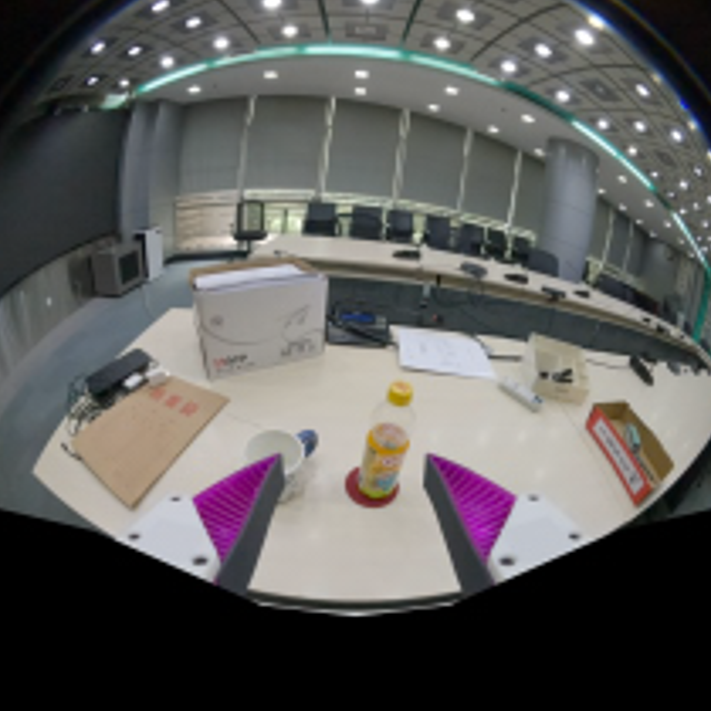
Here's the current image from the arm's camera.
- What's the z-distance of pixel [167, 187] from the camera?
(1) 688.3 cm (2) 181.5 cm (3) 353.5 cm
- (3)
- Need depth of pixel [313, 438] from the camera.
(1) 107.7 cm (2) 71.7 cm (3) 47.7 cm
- (3)
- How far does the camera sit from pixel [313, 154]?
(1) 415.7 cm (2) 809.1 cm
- (1)
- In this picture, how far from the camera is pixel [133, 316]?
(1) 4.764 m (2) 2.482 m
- (2)
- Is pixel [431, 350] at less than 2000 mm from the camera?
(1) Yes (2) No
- (1)
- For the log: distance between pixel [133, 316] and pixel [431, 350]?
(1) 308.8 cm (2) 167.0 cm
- (1)
